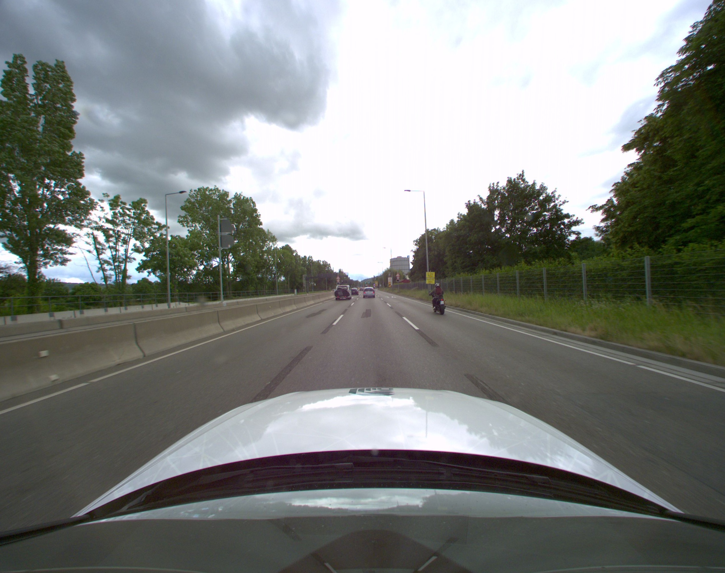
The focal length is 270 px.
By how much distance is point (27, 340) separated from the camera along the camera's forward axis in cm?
431

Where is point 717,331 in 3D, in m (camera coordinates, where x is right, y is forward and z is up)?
(7.30, 5.67, -0.95)

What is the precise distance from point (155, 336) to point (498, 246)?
3418 cm

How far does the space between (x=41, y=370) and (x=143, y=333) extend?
2159 millimetres

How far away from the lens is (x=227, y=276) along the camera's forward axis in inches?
1874

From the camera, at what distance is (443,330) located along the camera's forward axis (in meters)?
9.14

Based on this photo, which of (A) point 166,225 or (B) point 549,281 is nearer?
(B) point 549,281

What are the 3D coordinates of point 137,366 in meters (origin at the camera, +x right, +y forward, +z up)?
(-4.60, 5.41, -1.61)

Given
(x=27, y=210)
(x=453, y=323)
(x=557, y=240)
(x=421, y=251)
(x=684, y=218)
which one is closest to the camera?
(x=453, y=323)

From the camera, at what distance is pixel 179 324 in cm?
779

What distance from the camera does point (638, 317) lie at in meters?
6.78

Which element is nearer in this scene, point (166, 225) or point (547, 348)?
point (547, 348)

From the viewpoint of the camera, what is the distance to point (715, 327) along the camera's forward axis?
5.07 meters

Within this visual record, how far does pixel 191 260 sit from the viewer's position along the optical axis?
3807cm

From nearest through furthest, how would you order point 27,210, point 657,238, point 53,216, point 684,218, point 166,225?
point 684,218 < point 657,238 < point 27,210 < point 53,216 < point 166,225

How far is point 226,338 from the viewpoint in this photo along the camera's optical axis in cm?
837

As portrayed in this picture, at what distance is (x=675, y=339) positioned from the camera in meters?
5.23

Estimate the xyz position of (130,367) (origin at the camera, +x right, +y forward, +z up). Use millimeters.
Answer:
(-4699, 5377, -1620)

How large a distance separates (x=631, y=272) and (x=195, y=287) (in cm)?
5070

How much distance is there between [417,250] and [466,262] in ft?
91.6

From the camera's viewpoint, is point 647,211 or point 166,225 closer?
point 647,211

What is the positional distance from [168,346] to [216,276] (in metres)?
43.9

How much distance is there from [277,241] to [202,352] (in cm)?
6695
